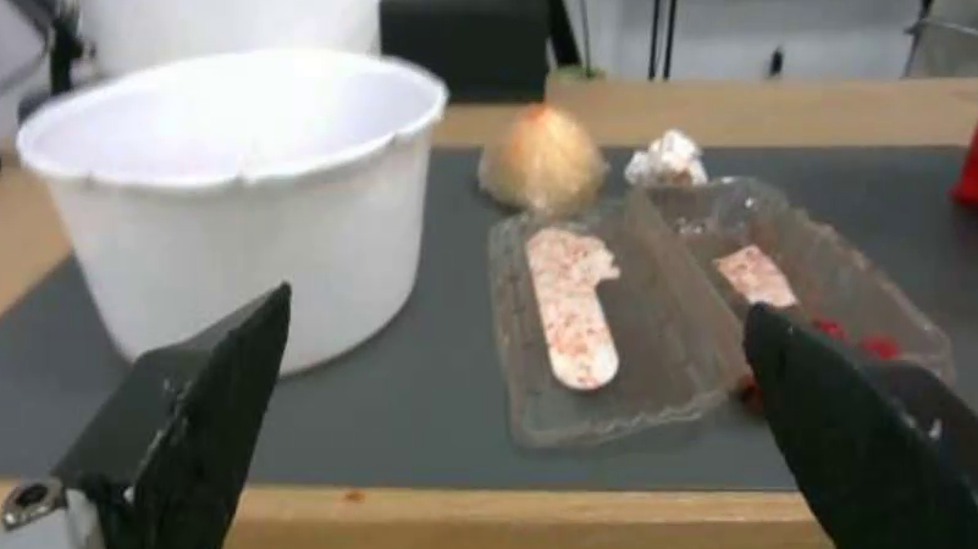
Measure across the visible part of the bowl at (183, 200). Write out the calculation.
Real span ≈ 18.2 cm
Endpoints: (46, 189), (423, 221)
Apparent span = √((423 - 46)² + (221 - 189)²) = 378 px
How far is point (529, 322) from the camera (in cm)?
34.3
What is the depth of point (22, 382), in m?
0.310
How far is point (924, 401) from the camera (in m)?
0.086
